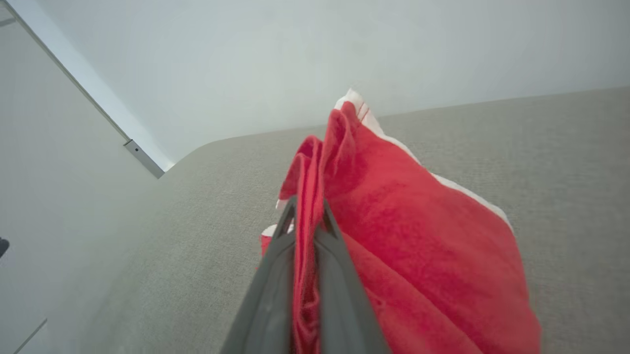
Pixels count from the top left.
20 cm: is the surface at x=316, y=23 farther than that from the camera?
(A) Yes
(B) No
(A)

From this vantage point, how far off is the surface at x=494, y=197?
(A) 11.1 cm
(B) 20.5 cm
(B)

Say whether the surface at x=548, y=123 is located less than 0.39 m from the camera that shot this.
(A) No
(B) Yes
(B)

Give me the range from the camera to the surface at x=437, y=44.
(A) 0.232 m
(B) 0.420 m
(B)

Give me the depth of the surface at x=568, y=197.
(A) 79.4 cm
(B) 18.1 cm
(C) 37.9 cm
(B)

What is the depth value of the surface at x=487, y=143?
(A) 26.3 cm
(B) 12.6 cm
(A)

